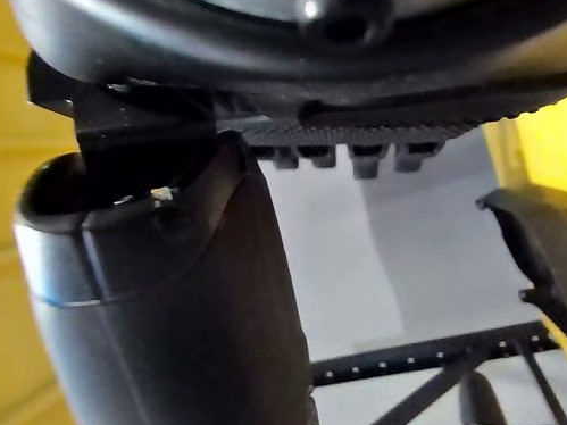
**So is the point at 175,14 further from the camera than 10 cm, would you say?**
no

**So is the point at 23,14 further from the camera than 3.8 cm, would you say?**
yes

**So is the point at 126,391 further from the camera than 10 cm, would you say?**
no

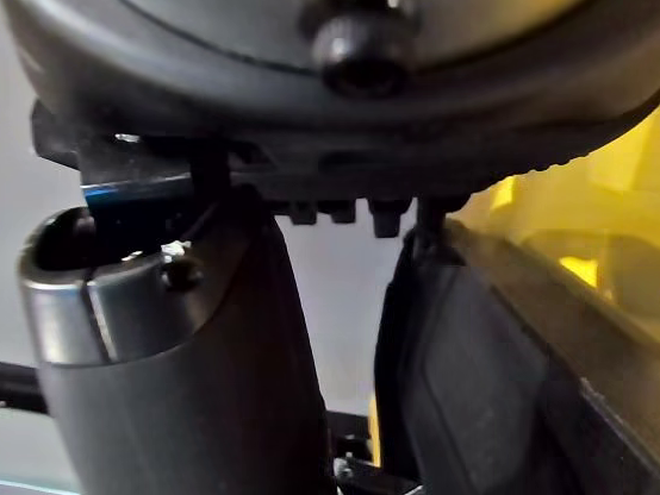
**So is the point at 549,311 further from the camera than 14 cm, would you say?**
no

**So is the point at 285,402 further from the camera than 10 cm, would you say?**
no

**So is the point at 237,481 further from the camera than 8.9 cm, would you say?**
no

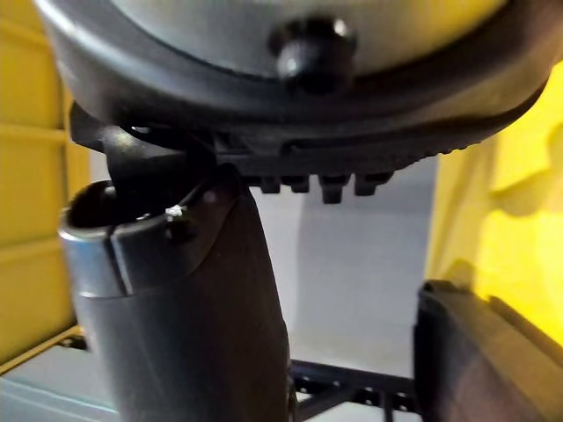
**So is the point at 508,116 further from the camera than 14 cm, would you say?**
no

**So is the point at 191,117 further from the camera than 9.3 cm, would you say?**
no

**So is the point at 272,312 further from the camera than 19 cm, would you say?**
no

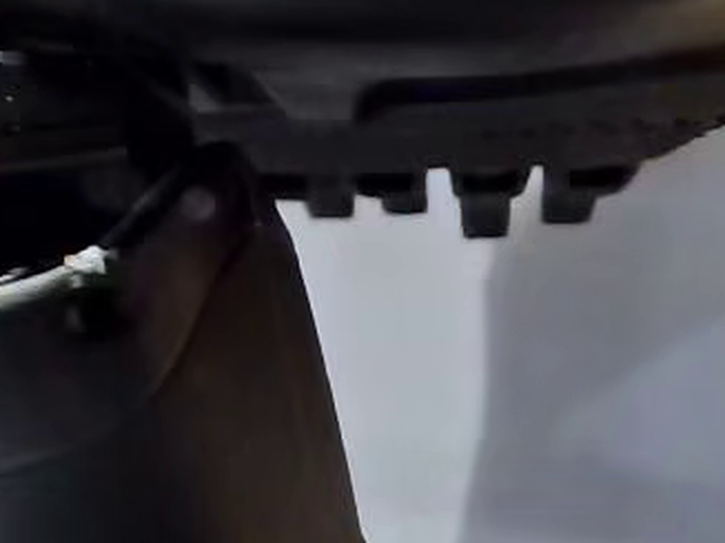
**So is the point at 460,25 further from the camera than 3.1 cm, would you say?**
yes

**So is the point at 18,264 further from the camera than 3 cm, would you say?**
yes

**So is the point at 269,353 further from the camera than 3 cm, would you say?**
yes

